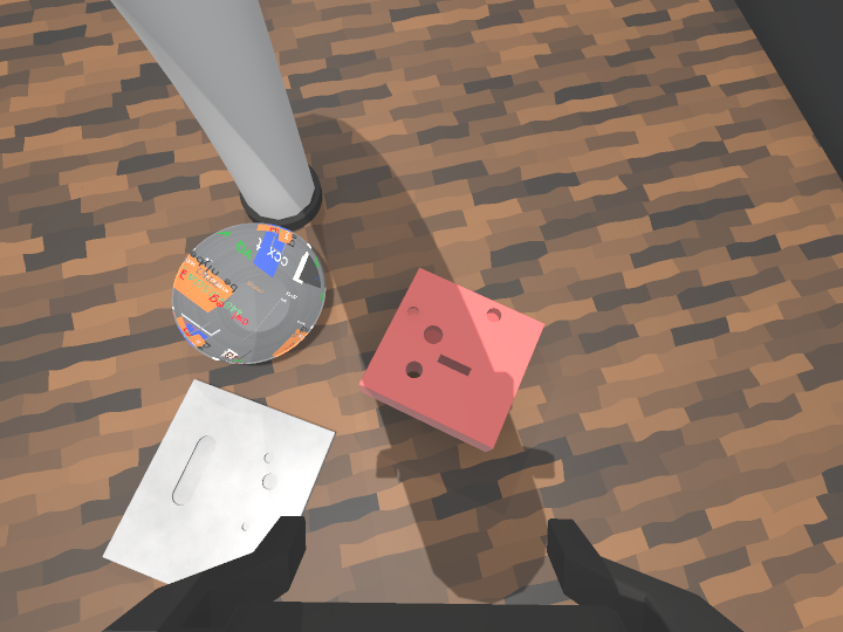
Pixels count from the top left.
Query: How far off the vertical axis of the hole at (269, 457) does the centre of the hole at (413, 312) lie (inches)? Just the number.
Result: 8
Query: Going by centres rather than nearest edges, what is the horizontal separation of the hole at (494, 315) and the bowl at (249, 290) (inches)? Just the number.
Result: 10
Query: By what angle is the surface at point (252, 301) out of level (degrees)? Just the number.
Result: 0
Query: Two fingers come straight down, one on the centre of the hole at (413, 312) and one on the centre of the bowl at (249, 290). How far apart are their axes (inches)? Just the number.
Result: 6
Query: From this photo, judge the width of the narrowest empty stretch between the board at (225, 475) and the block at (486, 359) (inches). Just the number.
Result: 2
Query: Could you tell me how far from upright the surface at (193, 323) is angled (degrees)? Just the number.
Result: 46
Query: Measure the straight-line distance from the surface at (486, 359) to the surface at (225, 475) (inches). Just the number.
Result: 11
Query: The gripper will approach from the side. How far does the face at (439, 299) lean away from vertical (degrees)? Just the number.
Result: 90
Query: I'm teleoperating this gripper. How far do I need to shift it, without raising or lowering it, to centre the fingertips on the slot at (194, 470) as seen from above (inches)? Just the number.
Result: 8
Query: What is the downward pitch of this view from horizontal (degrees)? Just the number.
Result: 71
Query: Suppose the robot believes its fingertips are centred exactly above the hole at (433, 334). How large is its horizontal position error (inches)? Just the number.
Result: 6
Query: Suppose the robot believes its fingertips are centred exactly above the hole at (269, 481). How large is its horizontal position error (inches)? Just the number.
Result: 5
